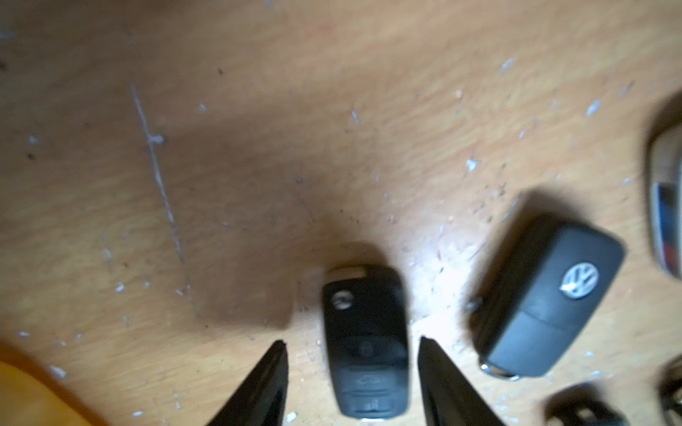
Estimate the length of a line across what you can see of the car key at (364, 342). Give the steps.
True span ≈ 2.9 cm
Edges: (326, 346), (407, 339)
Span in the image = √((407 - 326)² + (346 - 339)²) = 81 px
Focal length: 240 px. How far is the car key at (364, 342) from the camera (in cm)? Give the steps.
Distance from the camera = focal length · true span / span in the image = 240 · 2.9 / 81 = 8.6 cm
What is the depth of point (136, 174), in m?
0.085
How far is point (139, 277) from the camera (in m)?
0.094
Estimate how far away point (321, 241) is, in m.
0.093
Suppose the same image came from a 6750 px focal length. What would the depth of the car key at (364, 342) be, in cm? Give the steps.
Distance from the camera = focal length · true span / span in the image = 6750 · 2.9 / 81 = 241.7 cm
